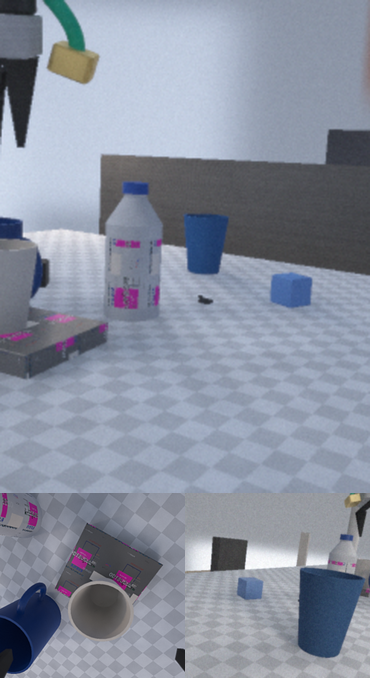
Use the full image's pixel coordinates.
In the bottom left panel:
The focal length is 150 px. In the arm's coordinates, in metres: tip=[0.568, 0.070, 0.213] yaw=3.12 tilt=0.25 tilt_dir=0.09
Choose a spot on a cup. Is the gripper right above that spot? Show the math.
Cup: pixel (100, 610)
Where the gripper would land: (106, 588)
Error right in the picture ~ -0.005 m
Error up in the picture ~ -0.030 m
Picture right, in the arm's axes = (cos(yaw), sin(yaw)) = (cos(3.12), sin(3.12)) = (-1.000, 0.022)
Picture up, in the arm's axes = (-sin(yaw), cos(yaw)) = (-0.022, -1.000)
Move = error right * picture right + error up * picture up = -0.005 * (-1.000, 0.022) + (-0.030) * (-0.022, -1.000) = (0.006, 0.030) m
Target = tip + move = (0.568, 0.070) + (0.006, 0.030) = (0.574, 0.100) m
Distance to move = sqrt(0.006**2 + 0.030**2) = 0.031 m
Lined up (within 0.02 m)? 0.031 >= 0.02, so no
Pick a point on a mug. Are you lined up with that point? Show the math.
Mug: pixel (11, 636)
Where the gripper would land: (106, 588)
Error right in the picture ~ -0.157 m
Error up in the picture ~ -0.088 m
Picture right, in the arm's axes = (cos(yaw), sin(yaw)) = (cos(3.12), sin(3.12)) = (-1.000, 0.022)
Picture up, in the arm's axes = (-sin(yaw), cos(yaw)) = (-0.022, -1.000)
Move = error right * picture right + error up * picture up = -0.157 * (-1.000, 0.022) + (-0.088) * (-0.022, -1.000) = (0.159, 0.085) m
Target = tip + move = (0.568, 0.070) + (0.159, 0.085) = (0.727, 0.155) m
Distance to move = sqrt(0.159**2 + 0.085**2) = 0.180 m
Lined up (within 0.02 m)? 0.180 >= 0.02, so no
